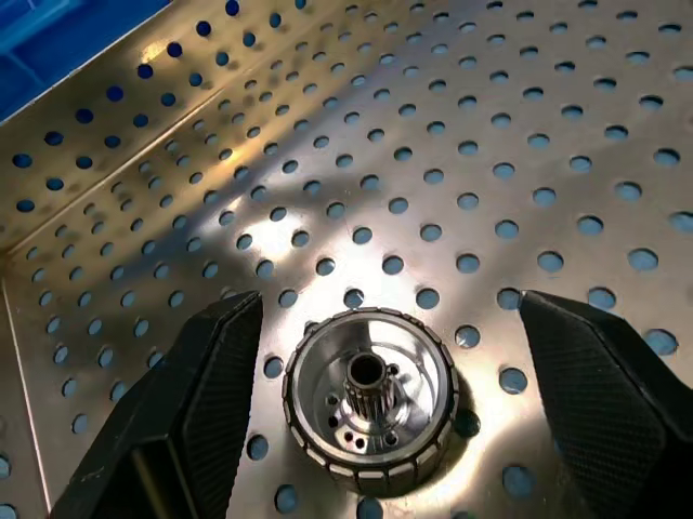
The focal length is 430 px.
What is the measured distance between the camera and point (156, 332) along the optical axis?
14.3 centimetres

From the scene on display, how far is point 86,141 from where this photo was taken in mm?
176

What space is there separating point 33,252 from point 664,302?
0.738ft

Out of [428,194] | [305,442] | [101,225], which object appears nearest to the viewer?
[305,442]

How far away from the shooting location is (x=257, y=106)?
18.5 centimetres

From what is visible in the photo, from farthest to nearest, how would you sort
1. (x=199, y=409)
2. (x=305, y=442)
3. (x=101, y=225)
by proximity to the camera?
(x=101, y=225) → (x=305, y=442) → (x=199, y=409)

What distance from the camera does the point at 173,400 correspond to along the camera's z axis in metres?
0.061

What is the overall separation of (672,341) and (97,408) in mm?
161

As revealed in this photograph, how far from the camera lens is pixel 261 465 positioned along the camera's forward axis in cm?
11.1

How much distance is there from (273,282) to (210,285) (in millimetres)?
24

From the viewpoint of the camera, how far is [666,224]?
0.114 meters

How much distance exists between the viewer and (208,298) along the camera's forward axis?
146 millimetres

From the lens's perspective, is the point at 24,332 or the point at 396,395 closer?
the point at 396,395

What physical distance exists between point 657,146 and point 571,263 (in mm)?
46

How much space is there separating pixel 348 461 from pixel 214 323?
4.4 centimetres

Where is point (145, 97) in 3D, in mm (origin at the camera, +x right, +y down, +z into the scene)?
(-84, -69, 180)

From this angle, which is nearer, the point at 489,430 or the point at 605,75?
the point at 489,430

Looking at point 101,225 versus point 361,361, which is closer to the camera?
point 361,361

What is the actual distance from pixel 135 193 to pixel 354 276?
10.7 centimetres

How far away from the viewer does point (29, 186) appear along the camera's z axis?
0.568ft

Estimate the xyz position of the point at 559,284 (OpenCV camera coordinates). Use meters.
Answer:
(0.057, 0.006, 0.114)

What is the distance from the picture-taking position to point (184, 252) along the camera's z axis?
0.158 meters

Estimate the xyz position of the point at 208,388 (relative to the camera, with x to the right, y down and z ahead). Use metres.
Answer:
(-0.021, 0.020, 0.067)
